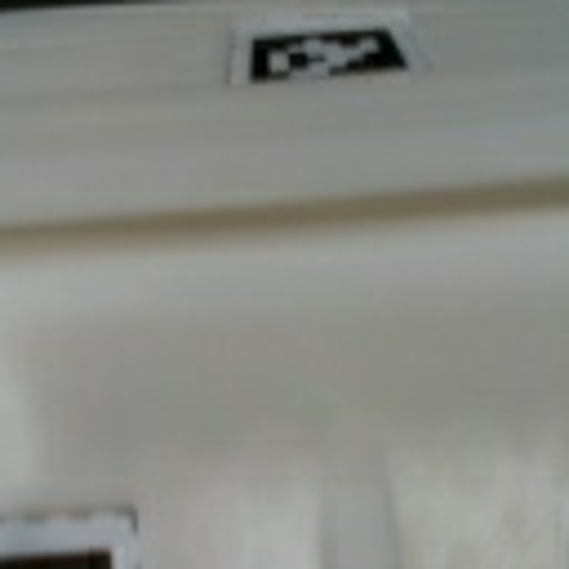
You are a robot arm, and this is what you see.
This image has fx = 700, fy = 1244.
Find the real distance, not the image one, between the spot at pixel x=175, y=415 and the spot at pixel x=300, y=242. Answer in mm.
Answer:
~16 mm
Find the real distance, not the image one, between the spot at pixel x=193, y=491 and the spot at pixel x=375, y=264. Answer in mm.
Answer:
~23 mm
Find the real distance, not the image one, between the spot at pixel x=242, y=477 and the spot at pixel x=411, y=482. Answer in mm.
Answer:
~18 mm
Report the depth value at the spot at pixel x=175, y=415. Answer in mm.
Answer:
~72 mm
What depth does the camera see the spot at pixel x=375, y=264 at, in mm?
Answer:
~70 mm
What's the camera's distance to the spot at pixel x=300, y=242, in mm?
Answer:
~70 mm
